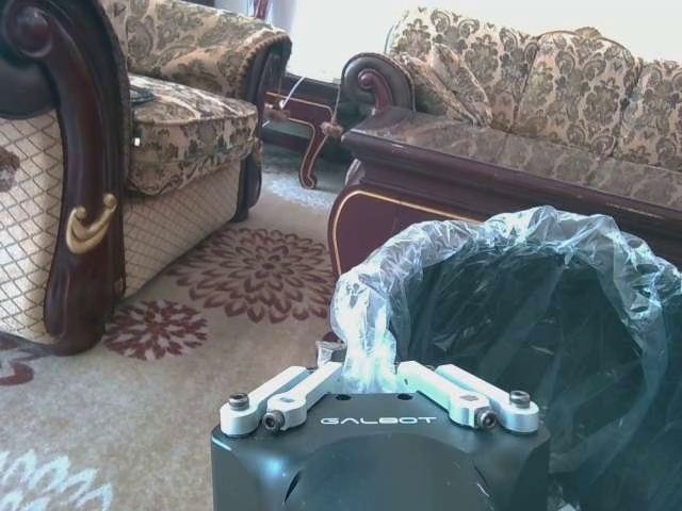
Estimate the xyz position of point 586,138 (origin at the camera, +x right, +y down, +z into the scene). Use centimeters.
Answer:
(125.2, -63.1, 213.1)

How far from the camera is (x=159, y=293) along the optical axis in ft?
3.351

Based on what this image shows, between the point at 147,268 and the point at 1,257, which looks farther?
the point at 147,268

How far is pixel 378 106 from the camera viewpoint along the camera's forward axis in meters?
1.733

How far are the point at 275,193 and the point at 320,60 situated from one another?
113.0cm

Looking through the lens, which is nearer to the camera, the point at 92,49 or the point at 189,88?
the point at 92,49

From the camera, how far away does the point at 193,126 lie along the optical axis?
86.7 centimetres

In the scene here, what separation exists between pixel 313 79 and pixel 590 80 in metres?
1.399

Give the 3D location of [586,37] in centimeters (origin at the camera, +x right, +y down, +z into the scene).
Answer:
(122.5, -112.6, 208.2)

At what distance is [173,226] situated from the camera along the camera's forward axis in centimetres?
101.4

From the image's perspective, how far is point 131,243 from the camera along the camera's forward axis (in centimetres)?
85.9

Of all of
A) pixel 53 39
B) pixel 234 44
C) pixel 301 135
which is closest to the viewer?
pixel 53 39

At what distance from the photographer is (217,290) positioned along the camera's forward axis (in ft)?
3.579

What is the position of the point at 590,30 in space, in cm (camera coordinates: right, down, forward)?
(128.8, -120.2, 215.2)

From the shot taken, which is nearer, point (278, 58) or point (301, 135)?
point (278, 58)

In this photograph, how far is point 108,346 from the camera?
2.706 ft

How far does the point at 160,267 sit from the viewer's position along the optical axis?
1.006 metres

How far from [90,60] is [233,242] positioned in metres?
0.778

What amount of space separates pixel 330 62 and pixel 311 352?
6.900ft

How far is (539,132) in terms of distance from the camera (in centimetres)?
215.5

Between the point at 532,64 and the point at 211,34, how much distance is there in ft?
5.434

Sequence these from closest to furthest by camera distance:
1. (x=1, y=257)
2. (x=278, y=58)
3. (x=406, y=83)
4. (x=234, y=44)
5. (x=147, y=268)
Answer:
(x=1, y=257) → (x=147, y=268) → (x=234, y=44) → (x=278, y=58) → (x=406, y=83)

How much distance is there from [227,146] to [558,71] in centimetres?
186.3
